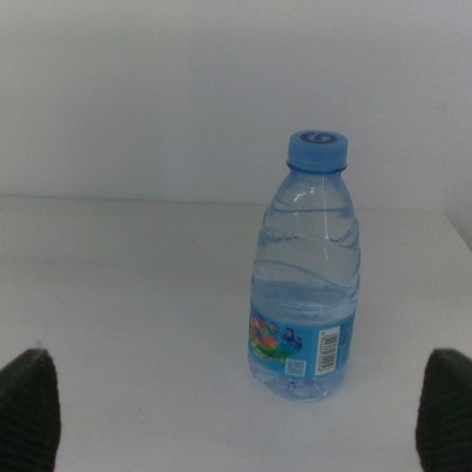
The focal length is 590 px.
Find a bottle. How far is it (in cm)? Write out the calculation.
Location: (306, 266)
Endpoints: (299, 400), (311, 132)
Span in pixels = sqrt((311 - 299)**2 + (400 - 132)**2) = 268 px
True span ~ 16.8 cm
Distance = focal length * true span / span in pixels = 590 * 16.8 / 268 = 37.0 cm
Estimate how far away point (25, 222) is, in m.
0.608
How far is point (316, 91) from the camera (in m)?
0.590
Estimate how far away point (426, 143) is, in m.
0.608
